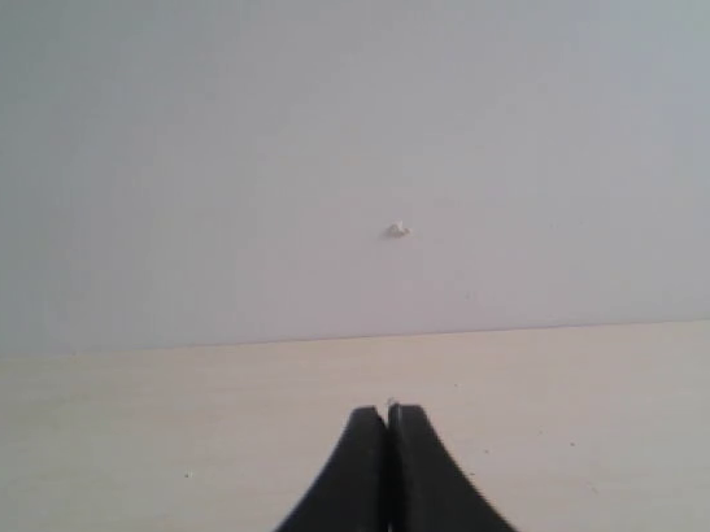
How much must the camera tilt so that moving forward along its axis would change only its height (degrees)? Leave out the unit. 72
